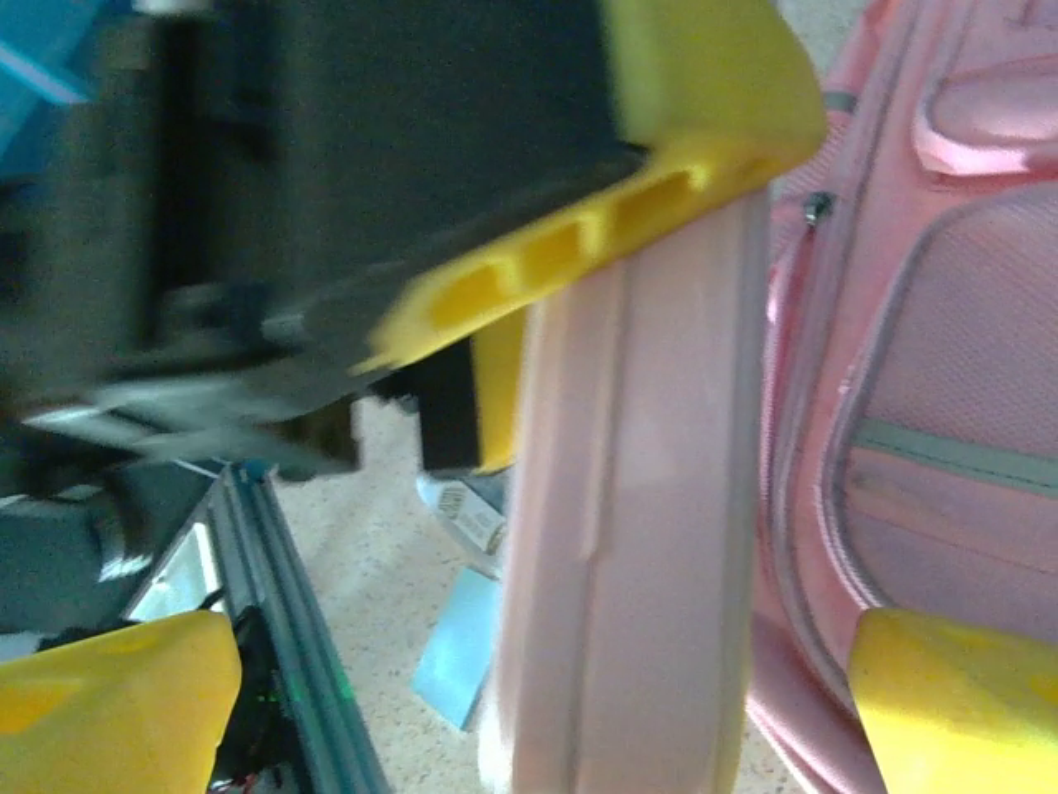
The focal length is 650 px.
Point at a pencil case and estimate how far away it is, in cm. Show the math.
Location: (635, 546)
Opposite edges: (513, 486), (756, 499)
Apparent size = √((756 − 513)² + (499 − 486)²) = 243 px
Actual size ≈ 2.9 cm
Distance from the camera = focal length × actual size ÷ apparent size = 650 × 2.9 ÷ 243 = 7.8 cm
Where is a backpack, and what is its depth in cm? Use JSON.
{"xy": [943, 331], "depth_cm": 18.7}
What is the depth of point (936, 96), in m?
0.221
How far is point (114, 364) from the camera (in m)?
0.071
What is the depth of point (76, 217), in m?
0.077
